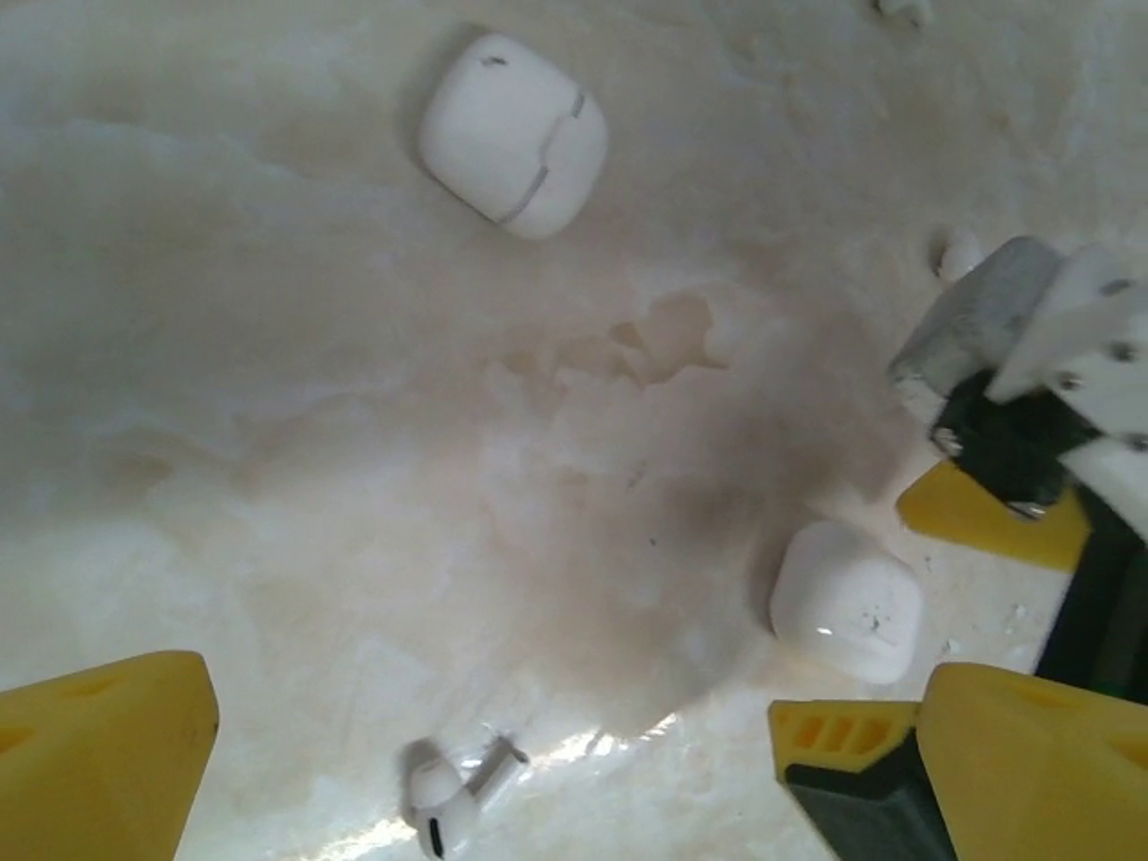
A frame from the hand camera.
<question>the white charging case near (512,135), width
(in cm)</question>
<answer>4.6 centimeters</answer>
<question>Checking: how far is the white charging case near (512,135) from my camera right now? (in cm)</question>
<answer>17.5 centimeters</answer>
